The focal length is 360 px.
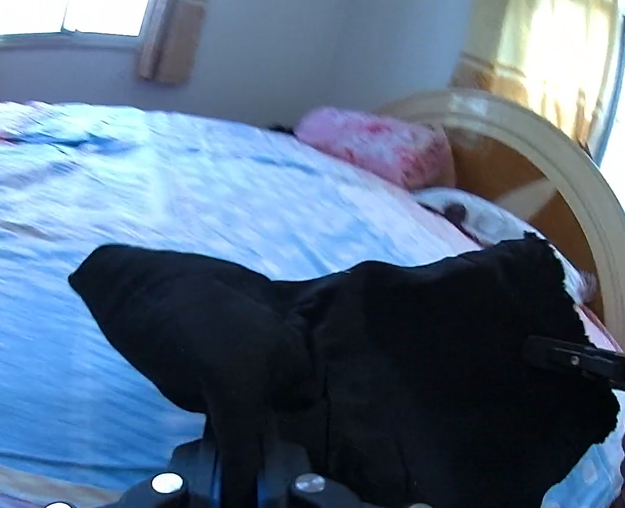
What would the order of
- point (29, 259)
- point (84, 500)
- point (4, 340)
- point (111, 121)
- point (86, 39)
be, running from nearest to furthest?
point (84, 500) → point (4, 340) → point (29, 259) → point (111, 121) → point (86, 39)

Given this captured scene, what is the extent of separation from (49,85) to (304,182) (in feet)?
6.072

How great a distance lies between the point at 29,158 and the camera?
1.487ft

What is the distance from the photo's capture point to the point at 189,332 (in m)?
0.127

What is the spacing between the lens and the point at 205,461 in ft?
0.268

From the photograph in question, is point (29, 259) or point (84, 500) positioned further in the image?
point (29, 259)

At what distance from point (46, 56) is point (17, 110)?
114.2 cm

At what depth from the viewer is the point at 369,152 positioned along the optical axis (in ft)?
4.297

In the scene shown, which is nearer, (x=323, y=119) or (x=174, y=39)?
(x=323, y=119)

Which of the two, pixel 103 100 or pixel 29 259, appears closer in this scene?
pixel 29 259

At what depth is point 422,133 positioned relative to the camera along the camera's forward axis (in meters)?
1.348

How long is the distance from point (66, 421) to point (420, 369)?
0.680ft

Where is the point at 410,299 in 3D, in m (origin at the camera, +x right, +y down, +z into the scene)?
(0.061, 0.026, 0.216)

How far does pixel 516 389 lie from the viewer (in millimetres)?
186

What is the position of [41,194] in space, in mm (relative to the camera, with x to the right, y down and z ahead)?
(-339, -95, 365)

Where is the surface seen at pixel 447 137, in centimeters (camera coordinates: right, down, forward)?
(63.5, -55.3, 152.8)

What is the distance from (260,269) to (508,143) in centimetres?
132.6

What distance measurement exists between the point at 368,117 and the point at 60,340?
1448 mm

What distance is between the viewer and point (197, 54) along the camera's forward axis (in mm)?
1913

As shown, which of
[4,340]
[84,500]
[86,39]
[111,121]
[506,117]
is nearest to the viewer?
[84,500]

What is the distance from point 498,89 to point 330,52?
1.365m

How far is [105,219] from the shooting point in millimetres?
365

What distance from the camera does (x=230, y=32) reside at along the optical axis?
1938 millimetres
